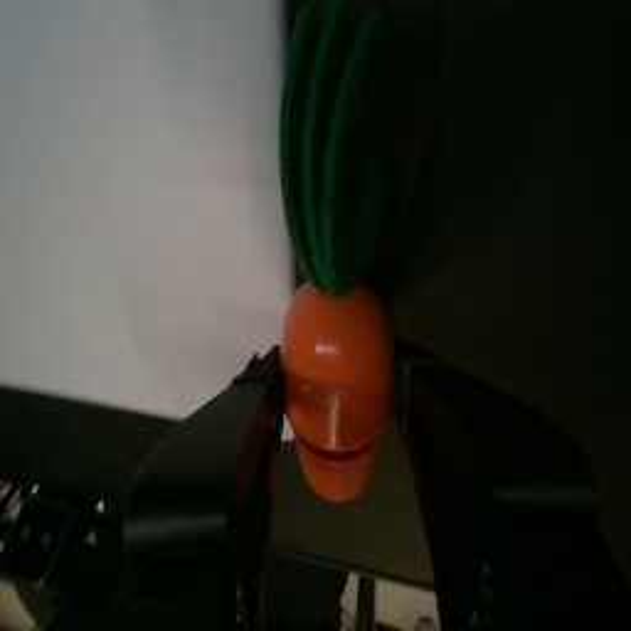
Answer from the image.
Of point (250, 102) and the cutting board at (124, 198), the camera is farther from the cutting board at (124, 198).
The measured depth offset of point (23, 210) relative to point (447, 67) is 5 cm.
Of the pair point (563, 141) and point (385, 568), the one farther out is point (385, 568).
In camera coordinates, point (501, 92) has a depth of 11 cm.
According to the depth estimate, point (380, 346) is 12 cm from the camera.
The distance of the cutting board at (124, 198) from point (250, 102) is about 6 cm.
